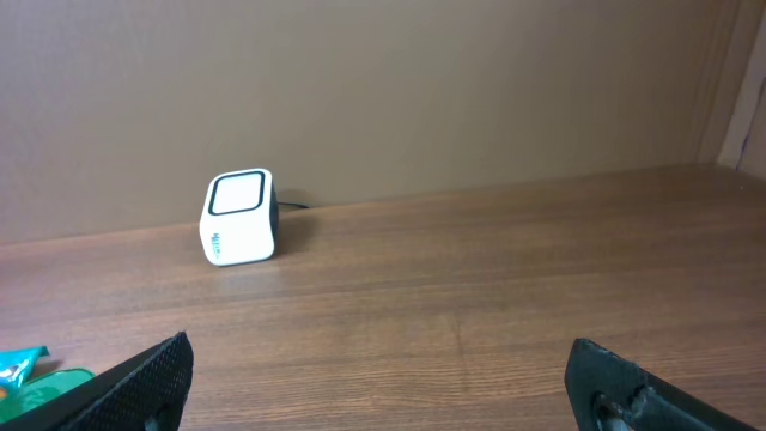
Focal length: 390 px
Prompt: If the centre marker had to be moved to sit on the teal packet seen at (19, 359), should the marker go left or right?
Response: left

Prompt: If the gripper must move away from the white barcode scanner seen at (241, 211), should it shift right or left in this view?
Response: right

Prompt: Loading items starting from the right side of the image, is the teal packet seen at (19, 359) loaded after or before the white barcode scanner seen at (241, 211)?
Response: after

